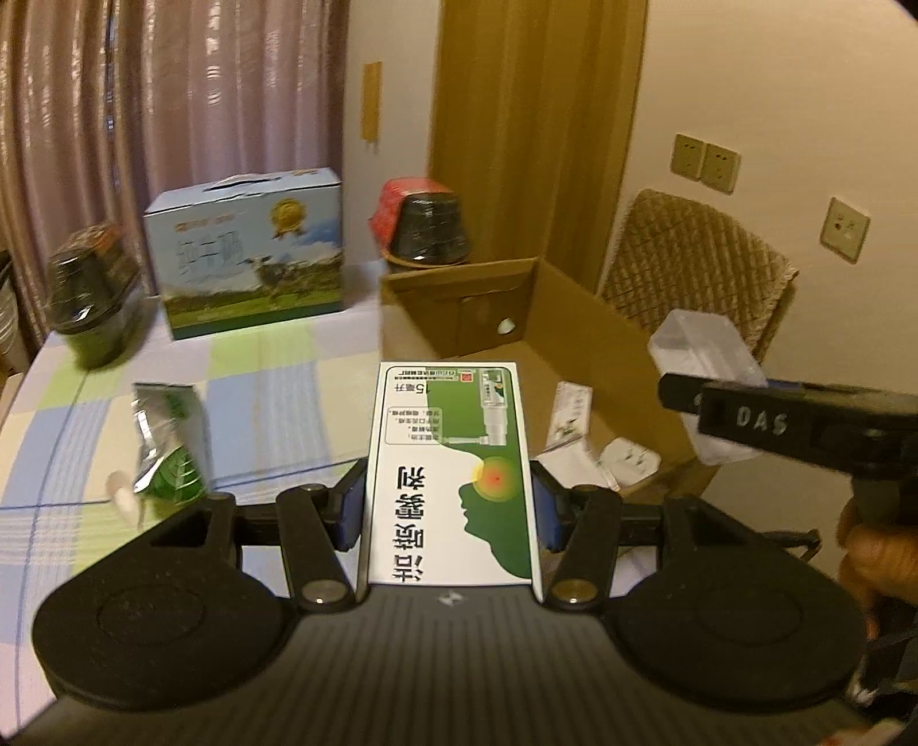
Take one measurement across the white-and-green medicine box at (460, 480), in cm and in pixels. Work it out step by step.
True size: about 5.1 cm
Opposite edges: (368, 480), (531, 480)
Size in the image = 531 - 368 = 163 px
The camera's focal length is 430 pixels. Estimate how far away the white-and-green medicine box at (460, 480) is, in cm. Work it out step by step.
Depth = focal length * true size / size in the image = 430 * 5.1 / 163 = 13.5 cm
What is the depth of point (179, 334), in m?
0.540
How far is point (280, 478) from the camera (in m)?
0.386
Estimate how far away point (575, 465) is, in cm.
35.5
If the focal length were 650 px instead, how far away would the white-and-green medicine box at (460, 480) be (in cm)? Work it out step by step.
Depth = focal length * true size / size in the image = 650 * 5.1 / 163 = 20.3 cm
